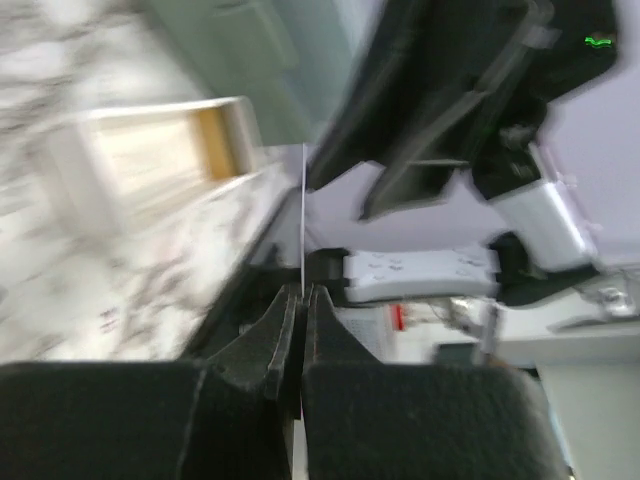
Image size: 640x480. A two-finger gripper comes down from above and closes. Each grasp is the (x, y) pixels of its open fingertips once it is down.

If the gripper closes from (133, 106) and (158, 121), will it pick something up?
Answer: No

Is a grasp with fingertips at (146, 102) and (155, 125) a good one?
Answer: Yes

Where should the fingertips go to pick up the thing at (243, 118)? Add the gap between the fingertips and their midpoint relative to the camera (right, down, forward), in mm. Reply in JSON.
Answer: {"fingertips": [[155, 99], [165, 127]], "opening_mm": 27, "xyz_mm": [-163, -132, 390]}

